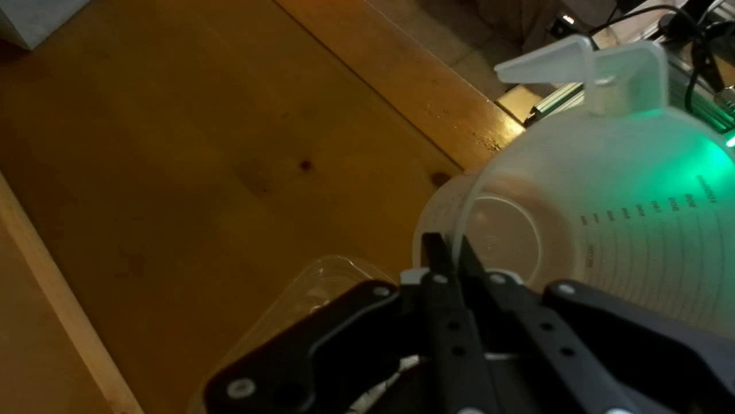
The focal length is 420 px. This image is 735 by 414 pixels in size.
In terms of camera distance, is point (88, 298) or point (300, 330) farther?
point (88, 298)

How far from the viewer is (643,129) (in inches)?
6.85

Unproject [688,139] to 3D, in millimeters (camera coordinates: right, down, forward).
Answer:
(127, -28, 169)

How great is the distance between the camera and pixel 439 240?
0.525 feet

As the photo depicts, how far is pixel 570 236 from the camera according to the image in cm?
22.6

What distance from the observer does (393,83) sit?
1.421ft

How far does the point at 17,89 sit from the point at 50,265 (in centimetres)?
21.4

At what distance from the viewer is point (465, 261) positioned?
14.4 centimetres

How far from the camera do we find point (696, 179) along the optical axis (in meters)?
0.178

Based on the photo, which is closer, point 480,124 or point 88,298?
point 88,298

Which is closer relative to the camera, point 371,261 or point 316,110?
point 371,261

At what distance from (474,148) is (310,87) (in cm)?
17.5

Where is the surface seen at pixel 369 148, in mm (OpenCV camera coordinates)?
(-1, -59, 399)

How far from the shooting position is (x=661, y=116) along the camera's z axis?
165 mm

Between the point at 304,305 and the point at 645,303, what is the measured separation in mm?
225

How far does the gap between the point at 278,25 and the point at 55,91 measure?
235 mm

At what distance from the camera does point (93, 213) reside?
0.364m

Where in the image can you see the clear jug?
(649, 230)
